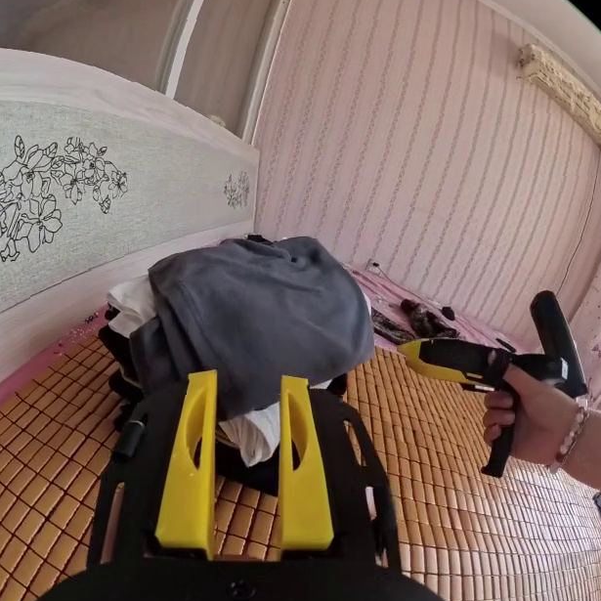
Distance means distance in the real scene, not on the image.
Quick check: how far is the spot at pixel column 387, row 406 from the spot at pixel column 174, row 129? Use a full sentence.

Going straight from the spot at pixel column 387, row 406 to the spot at pixel column 174, row 129 covers 101.8 cm.

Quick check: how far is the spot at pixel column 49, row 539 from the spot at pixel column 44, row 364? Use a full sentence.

Going straight from the spot at pixel column 49, row 539 to the spot at pixel column 44, row 364 covers 34.0 cm.

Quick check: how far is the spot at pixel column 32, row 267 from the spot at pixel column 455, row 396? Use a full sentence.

Going straight from the spot at pixel column 32, row 267 to the spot at pixel column 455, row 396 covers 115.6 cm.

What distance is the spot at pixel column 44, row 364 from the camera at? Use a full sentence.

The distance from the camera to the spot at pixel column 44, row 364 is 35.3 cm.

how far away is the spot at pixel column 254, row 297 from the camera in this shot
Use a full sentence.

The distance between the lens and the spot at pixel column 254, row 297 is 28.8 cm.

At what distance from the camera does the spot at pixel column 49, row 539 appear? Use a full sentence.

The spot at pixel column 49, row 539 has a depth from the camera of 12.8 cm.

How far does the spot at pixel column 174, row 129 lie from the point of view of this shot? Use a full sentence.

The distance between the camera and the spot at pixel column 174, row 129 comes out to 76.4 cm.

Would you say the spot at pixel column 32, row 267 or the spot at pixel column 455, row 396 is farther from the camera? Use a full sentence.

Of the spot at pixel column 32, row 267 and the spot at pixel column 455, row 396, the one with the larger depth is the spot at pixel column 455, row 396.

